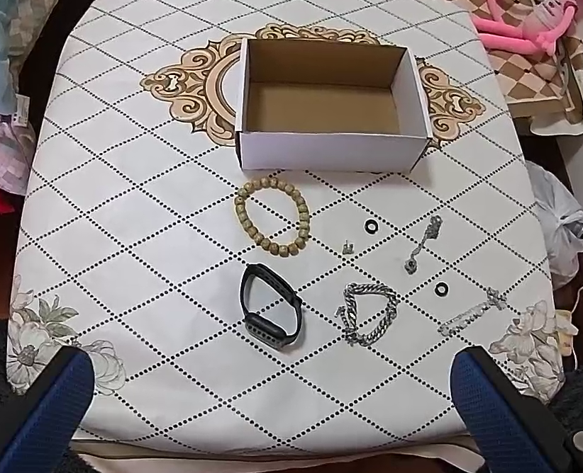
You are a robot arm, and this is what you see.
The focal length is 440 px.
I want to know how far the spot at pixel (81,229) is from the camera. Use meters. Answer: 0.399 m or so.
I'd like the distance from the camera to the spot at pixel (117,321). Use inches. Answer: It's 14.6 in away.
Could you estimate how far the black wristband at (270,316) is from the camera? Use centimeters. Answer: It's about 38.5 cm away.
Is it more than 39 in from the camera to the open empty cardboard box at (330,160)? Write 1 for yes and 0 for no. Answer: 0
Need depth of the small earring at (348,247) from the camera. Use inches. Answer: 16.2 in or so.
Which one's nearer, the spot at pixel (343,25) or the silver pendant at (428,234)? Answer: The silver pendant at (428,234), by the look of it.
